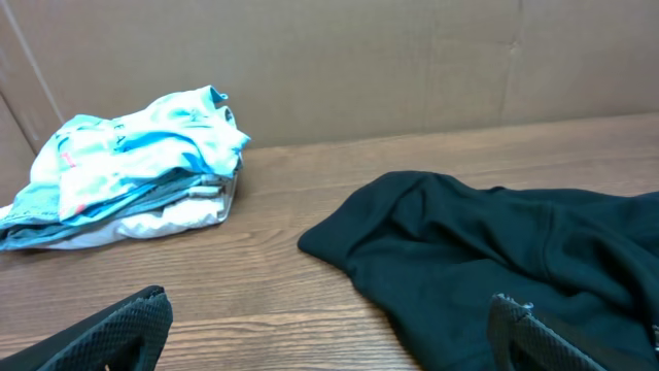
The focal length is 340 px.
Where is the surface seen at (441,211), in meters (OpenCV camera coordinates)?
(0.114, 0.026, 0.346)

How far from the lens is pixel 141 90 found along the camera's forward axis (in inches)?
22.81

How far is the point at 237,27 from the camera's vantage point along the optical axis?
1.741ft

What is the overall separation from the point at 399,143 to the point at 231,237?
334mm

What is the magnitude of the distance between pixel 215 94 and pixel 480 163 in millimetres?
416

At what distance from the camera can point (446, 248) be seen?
0.335 m

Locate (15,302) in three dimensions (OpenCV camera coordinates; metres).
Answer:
(-0.317, 0.116, 0.333)

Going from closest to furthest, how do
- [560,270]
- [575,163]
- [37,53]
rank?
[560,270] → [575,163] → [37,53]

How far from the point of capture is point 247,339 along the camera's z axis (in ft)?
0.912

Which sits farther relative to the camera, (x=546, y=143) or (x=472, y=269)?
(x=546, y=143)

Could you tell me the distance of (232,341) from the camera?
277mm

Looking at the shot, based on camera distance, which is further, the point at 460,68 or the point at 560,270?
the point at 460,68

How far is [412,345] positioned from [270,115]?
467 millimetres

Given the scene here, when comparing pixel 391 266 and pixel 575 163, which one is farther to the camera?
pixel 575 163

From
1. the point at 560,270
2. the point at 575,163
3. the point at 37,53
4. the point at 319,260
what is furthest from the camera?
the point at 37,53

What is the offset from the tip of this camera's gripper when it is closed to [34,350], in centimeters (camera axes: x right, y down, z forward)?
(-5.2, -0.4, -3.6)

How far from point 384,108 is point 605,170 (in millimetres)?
343

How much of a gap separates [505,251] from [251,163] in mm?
407

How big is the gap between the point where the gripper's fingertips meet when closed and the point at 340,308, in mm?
216

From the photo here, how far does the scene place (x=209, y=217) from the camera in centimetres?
40.7

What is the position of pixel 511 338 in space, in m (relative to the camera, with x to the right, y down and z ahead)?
(0.045, 0.038, 0.084)

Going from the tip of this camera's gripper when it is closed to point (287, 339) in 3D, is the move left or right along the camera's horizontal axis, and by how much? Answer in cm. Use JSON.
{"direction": "left", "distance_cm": 3.5}

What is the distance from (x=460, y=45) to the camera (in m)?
0.559

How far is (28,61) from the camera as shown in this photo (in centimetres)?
55.2

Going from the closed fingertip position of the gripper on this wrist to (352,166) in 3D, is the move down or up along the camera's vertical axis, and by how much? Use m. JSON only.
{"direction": "up", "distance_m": 0.066}

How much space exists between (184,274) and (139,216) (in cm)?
9.8

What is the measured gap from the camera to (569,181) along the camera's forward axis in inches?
17.53
